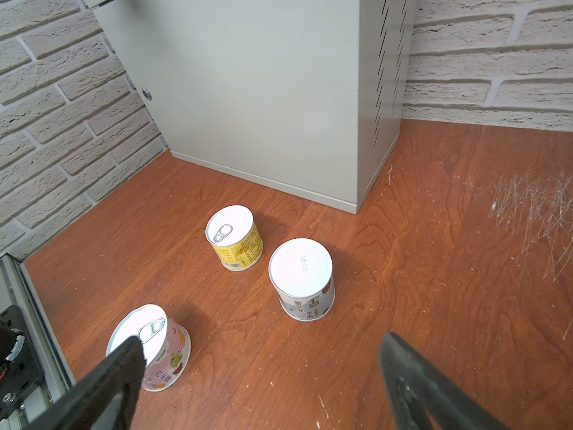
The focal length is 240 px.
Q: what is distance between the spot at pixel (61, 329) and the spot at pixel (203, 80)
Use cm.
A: 45.2cm
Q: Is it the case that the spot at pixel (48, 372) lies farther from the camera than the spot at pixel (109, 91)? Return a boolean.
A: false
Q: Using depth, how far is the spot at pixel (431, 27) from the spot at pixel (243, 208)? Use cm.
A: 46.0cm
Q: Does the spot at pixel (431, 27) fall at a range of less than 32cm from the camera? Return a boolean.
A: false
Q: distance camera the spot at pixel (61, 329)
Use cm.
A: 36.0cm
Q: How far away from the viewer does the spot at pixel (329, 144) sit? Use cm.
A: 34.2cm
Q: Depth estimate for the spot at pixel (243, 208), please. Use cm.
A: 37.4cm
